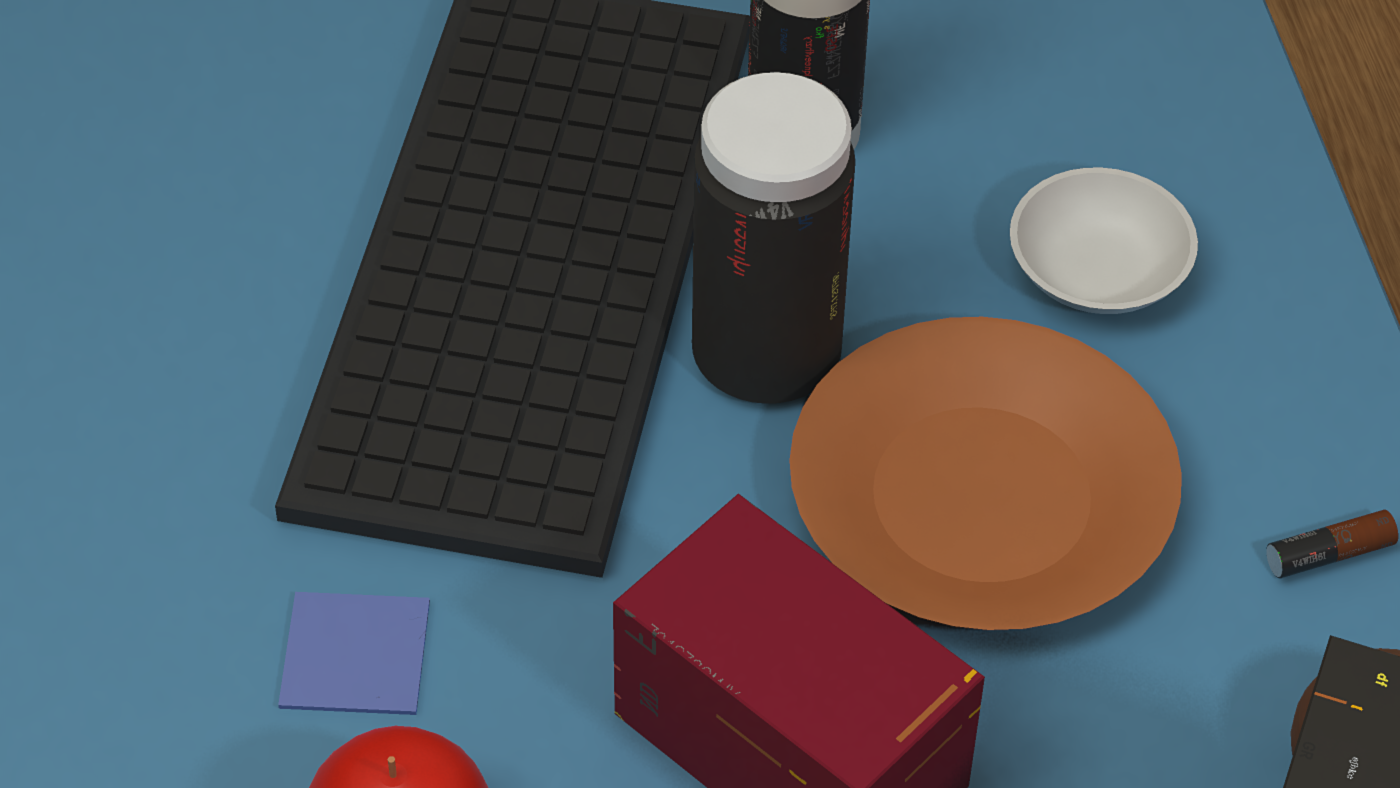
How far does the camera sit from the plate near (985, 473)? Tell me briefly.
Depth: 1.29 m.
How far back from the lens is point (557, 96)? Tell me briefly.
Roughly 1.40 m.
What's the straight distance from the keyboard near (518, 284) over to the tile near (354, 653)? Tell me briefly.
About 0.18 m apart.
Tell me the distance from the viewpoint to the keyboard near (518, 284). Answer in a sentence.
It's roughly 1.33 m from the lens.
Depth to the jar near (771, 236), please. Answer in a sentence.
The camera is 1.23 m from the jar near (771, 236).
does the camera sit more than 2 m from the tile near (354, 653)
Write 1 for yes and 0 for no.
0
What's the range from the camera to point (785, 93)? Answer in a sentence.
I'd estimate 1.24 m.
